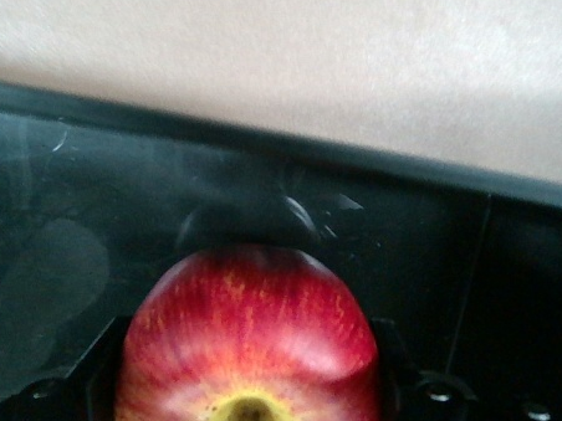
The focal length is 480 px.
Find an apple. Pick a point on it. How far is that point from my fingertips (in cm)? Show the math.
Where the fingertips would meet: pixel (253, 352), depth ≈ 16.4 cm
Apple: pixel (249, 365), depth ≈ 11.5 cm
Ahead = object depth − fingertip depth = 11.5 − 16.4 = -4.9 cm
Right of the fingertips ≈ 0.2 cm
Down from the fingertips ≈ -1.5 cm
Total distance = √(ahead² + right² + down²) = √((-4.9)² + 0.2² + (-1.5)²) = 5.1 cm
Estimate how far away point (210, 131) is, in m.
0.173
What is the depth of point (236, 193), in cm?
18.1
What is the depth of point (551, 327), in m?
0.174
